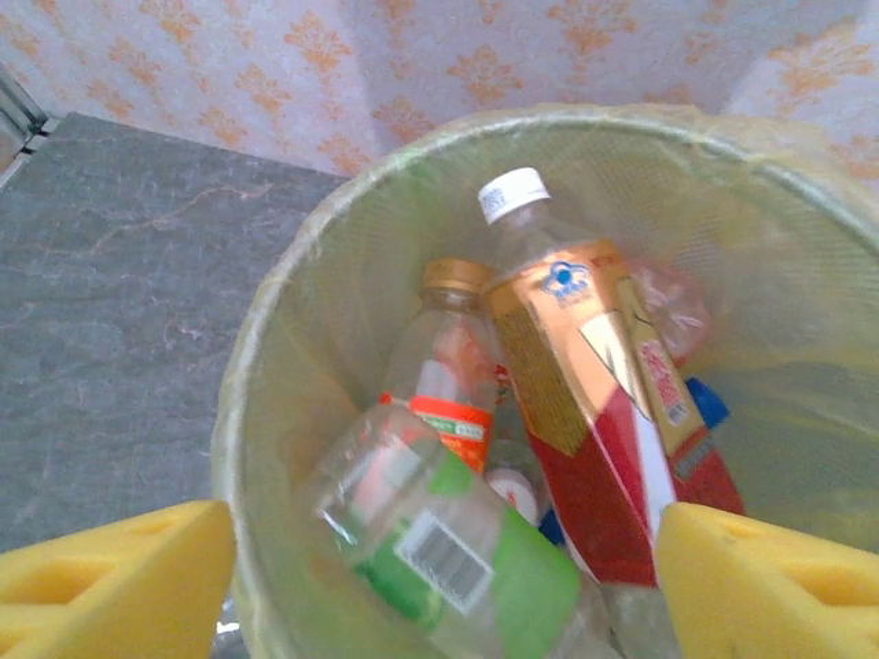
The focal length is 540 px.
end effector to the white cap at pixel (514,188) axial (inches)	7
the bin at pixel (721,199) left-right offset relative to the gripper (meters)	right by 0.12
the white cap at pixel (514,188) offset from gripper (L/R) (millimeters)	right by 30
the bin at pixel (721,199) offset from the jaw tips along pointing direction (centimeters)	17
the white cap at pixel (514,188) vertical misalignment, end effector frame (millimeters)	up by 23
